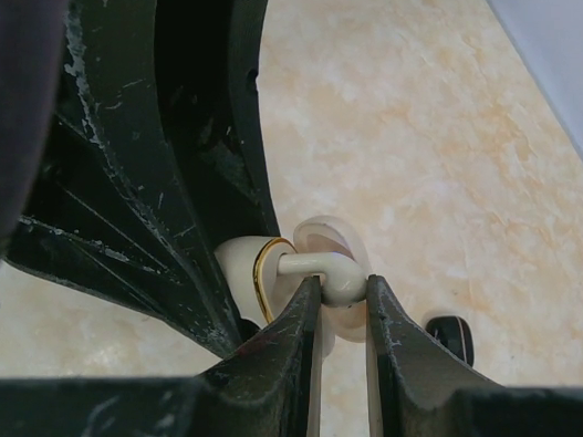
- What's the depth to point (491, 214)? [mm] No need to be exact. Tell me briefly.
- Point (491, 214) is at a depth of 479 mm.
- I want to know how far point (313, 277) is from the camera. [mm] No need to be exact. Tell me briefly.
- The estimated depth of point (313, 277) from the camera is 139 mm.
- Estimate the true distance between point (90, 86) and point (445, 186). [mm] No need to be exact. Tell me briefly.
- The estimated distance from point (445, 186) to point (90, 86) is 422 mm.
